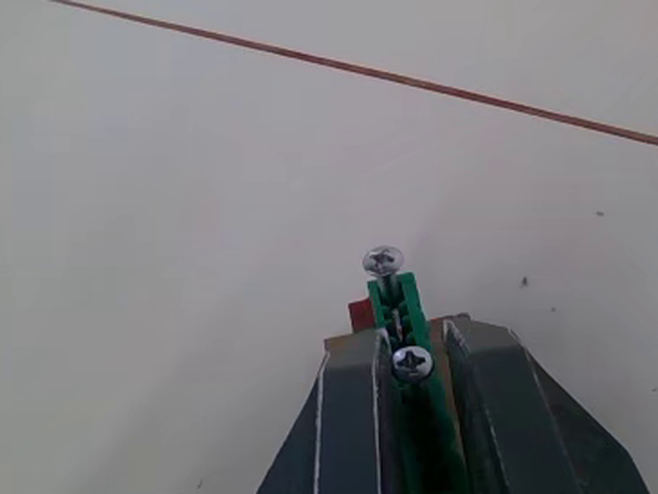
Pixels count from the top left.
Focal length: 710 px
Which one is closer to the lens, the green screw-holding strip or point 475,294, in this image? green screw-holding strip
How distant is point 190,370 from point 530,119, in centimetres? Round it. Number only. 10
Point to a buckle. not in the image
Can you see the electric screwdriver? no
